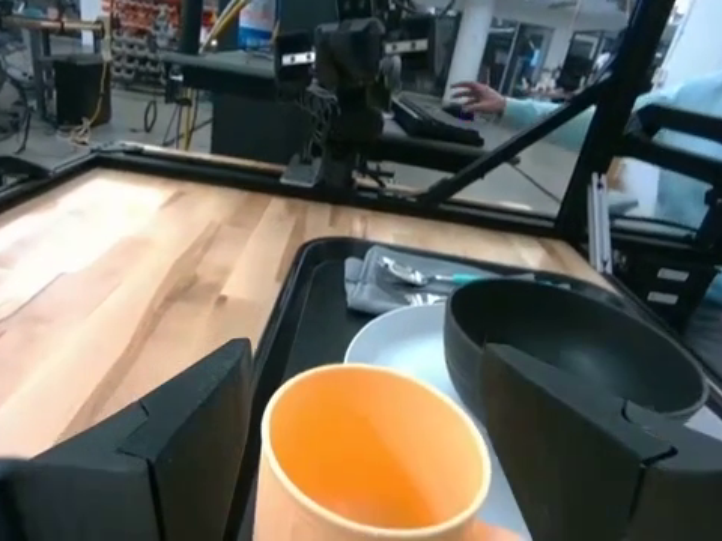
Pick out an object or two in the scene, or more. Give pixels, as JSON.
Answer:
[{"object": "cup", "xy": [378, 451]}]

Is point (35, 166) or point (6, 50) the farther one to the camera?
point (6, 50)

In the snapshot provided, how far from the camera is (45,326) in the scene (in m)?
0.309

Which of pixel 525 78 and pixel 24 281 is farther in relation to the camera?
pixel 525 78

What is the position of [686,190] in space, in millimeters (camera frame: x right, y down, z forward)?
(523, -130, 826)

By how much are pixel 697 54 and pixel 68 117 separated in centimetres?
430.5

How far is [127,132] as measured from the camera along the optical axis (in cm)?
338.1

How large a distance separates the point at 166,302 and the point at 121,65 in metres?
4.508

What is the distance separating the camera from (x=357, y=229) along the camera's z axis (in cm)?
60.5

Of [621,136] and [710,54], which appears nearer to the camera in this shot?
[621,136]

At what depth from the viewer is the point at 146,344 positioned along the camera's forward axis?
0.310 metres

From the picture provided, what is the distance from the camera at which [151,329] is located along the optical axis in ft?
1.066

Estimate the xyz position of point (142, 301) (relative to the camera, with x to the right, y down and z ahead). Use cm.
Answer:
(-16.4, 2.3, 35.1)

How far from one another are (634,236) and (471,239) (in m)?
0.276

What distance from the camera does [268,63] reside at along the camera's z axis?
1.007 metres

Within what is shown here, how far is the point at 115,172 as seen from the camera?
0.563 metres

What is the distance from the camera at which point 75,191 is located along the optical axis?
49.9cm

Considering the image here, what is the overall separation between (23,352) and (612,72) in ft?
2.392
